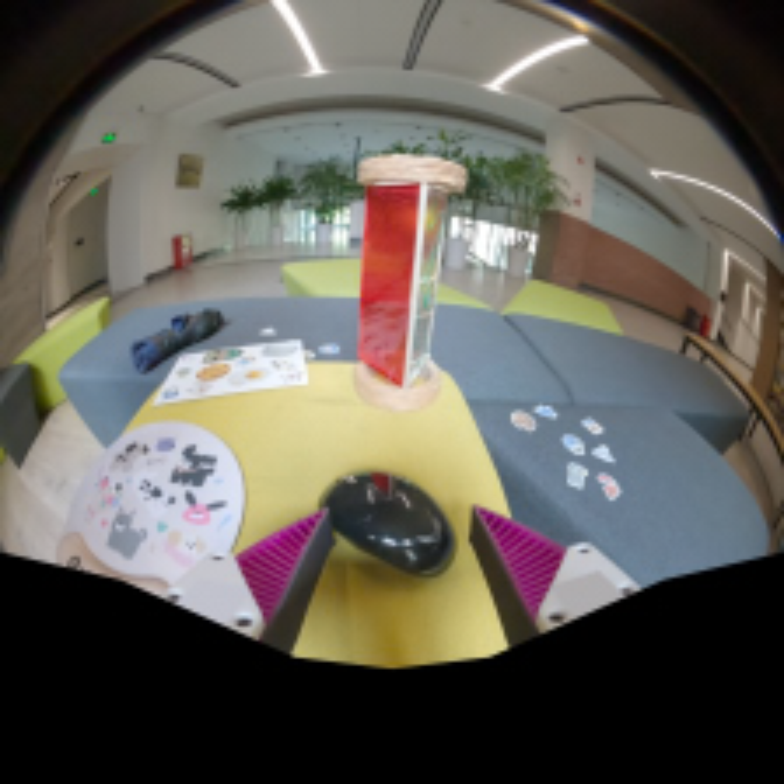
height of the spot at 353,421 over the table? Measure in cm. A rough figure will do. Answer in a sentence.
It's 0 cm up.

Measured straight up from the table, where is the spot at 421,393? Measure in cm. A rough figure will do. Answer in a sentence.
Its height is 2 cm.

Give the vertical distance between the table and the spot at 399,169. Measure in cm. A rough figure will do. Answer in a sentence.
Its height is 24 cm.

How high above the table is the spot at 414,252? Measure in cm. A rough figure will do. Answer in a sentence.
It's 17 cm up.

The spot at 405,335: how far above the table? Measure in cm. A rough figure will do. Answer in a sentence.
It's 9 cm up.

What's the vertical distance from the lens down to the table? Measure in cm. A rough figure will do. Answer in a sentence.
It's 20 cm up.

